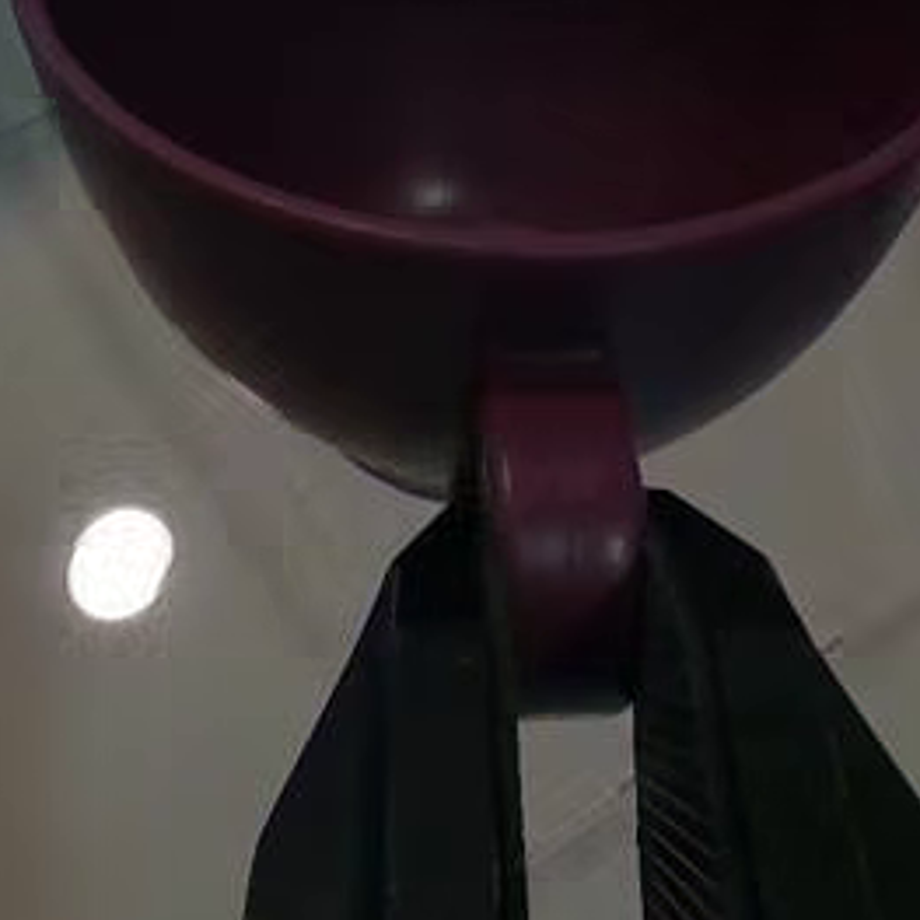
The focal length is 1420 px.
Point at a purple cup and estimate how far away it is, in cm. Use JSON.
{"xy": [508, 64], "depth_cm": 17.5}
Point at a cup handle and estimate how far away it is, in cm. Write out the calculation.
Position in the image: (561, 484)
Edge pixels: (561, 369), (561, 711)
Size in pixels = 711 - 369 = 342 px
True size ≈ 2.4 cm
Depth = focal length * true size / size in pixels = 1420 * 2.4 / 342 = 10.0 cm
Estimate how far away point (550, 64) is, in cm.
17.3
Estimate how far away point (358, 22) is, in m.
0.17
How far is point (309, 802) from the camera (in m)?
0.08
